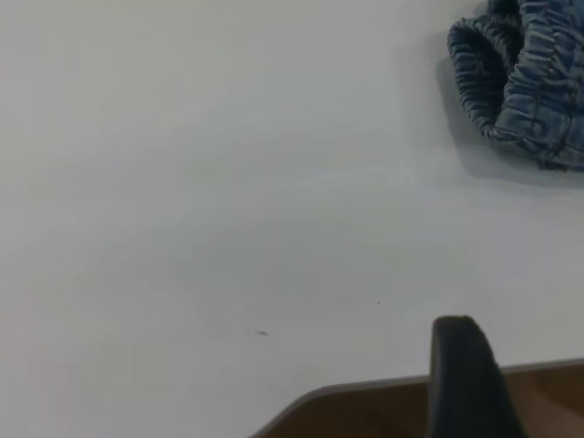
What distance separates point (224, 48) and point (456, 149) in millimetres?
173

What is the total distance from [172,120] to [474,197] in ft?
0.666

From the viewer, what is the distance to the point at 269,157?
0.443 m

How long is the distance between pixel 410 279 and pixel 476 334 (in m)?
0.292

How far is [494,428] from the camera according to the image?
0.089m

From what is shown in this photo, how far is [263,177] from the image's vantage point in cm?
43.8

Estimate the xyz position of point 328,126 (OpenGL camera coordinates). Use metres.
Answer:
(0.024, 0.062, -0.451)

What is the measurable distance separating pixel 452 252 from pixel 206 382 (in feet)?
0.531

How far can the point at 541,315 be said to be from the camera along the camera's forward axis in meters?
0.386

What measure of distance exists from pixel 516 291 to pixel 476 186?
0.236ft

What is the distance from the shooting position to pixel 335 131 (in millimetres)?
449

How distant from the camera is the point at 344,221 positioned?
1.393 ft

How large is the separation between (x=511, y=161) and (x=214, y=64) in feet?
0.683

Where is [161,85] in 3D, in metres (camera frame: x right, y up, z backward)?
(-0.088, 0.090, -0.469)

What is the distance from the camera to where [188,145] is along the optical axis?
1.477ft

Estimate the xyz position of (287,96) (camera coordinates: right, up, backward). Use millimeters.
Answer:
(-3, 82, -459)

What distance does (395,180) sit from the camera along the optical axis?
43.4 centimetres

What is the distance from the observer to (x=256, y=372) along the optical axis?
1.269ft
